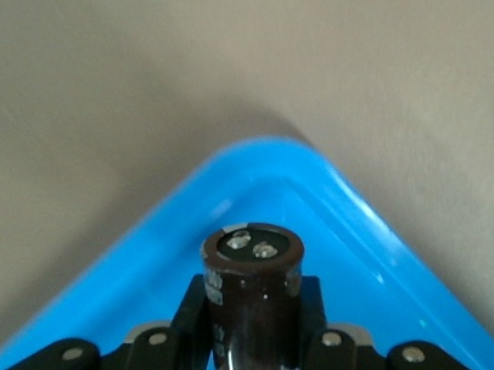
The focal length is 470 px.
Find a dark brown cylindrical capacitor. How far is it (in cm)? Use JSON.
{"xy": [252, 261], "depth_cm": 13.0}
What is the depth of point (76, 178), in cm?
22.1
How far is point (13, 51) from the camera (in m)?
0.208
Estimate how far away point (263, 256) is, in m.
0.132
